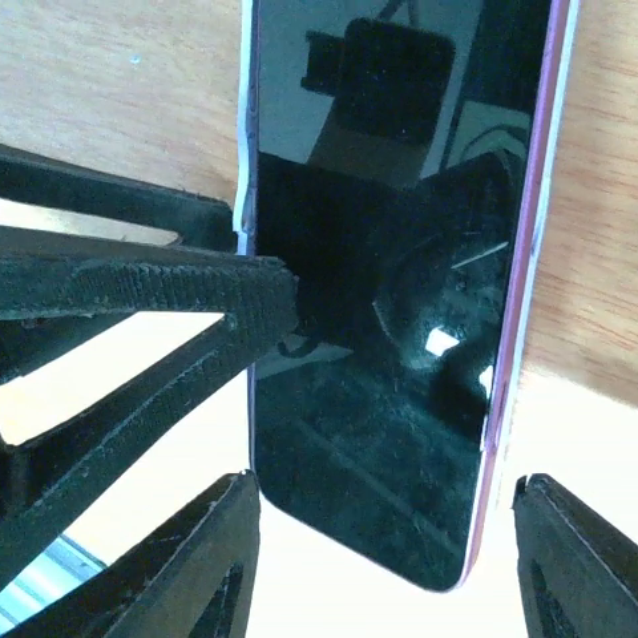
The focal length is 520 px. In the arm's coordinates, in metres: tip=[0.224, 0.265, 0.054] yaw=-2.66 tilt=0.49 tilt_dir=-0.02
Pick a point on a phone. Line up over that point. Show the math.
Phone: at (411, 112)
Where the gripper would land: (448, 427)
Gap right in the picture ≈ -0.010 m
Gap up in the picture ≈ 0.072 m
Picture right, in the arm's axes = (cos(yaw), sin(yaw)) = (cos(-2.66), sin(-2.66)) = (-0.886, -0.463)
Picture up, in the arm's axes = (-sin(yaw), cos(yaw)) = (0.463, -0.886)
Move = gap right × picture right + gap up × picture up = -0.010 × (-0.886, -0.463) + 0.072 × (0.463, -0.886) = (0.042, -0.059) m
Target = tip + move = (0.224, 0.265) + (0.042, -0.059) = (0.266, 0.206) m
Distance to move = √(0.042² + (-0.059)²) = 0.072 m
Lined up already (within 0.02 m)? 0.072 ≥ 0.02, so no
